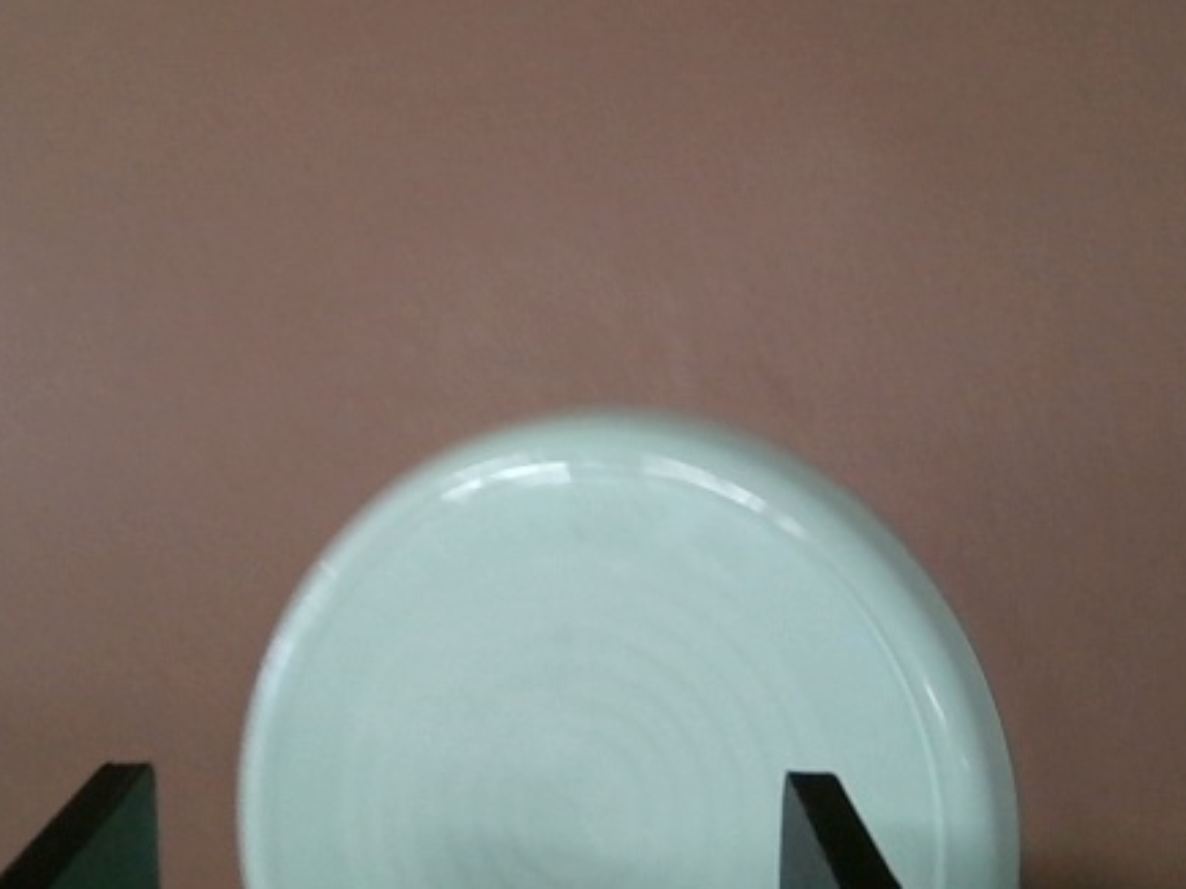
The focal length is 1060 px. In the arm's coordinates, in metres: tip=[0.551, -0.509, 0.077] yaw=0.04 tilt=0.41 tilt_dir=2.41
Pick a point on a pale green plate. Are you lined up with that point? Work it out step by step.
Pale green plate: pixel (628, 734)
Spot straight below the gripper: (593, 729)
Offset right in the picture ~ 0.007 m
Offset up in the picture ~ -0.001 m
Picture right, in the arm's axes = (cos(yaw), sin(yaw)) = (cos(0.04), sin(0.04)) = (0.999, 0.040)
Picture up, in the arm's axes = (-sin(yaw), cos(yaw)) = (-0.040, 0.999)
Move = offset right * picture right + offset up * picture up = 0.007 * (0.999, 0.040) + (-0.001) * (-0.040, 0.999) = (0.007, -0.001) m
New position = tip + move = (0.551, -0.509) + (0.007, -0.001) = (0.558, -0.510) m
Length of the move = sqrt(0.007**2 + (-0.001)**2) = 0.007 m
Lined up (within 0.02 m)? 0.007 < 0.02, so yes
